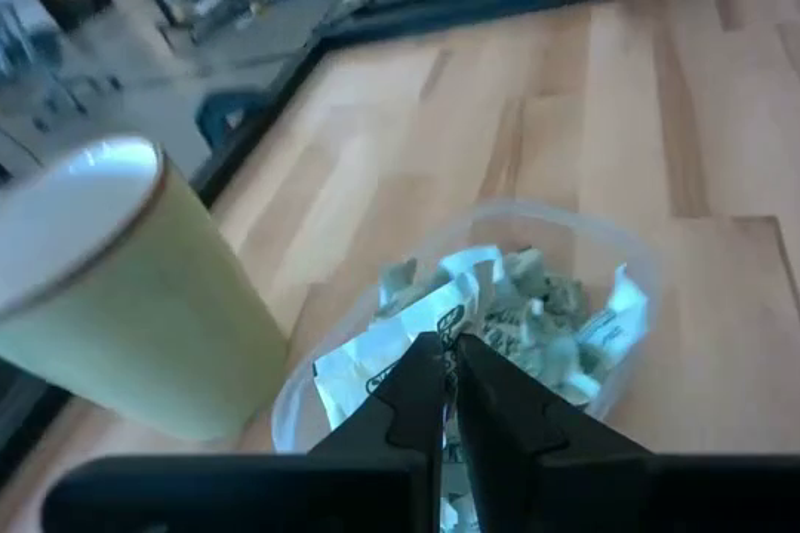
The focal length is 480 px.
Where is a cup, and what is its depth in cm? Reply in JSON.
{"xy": [86, 282], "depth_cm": 14.9}
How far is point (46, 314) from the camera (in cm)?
14.8
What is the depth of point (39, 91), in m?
3.406
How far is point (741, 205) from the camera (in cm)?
22.8
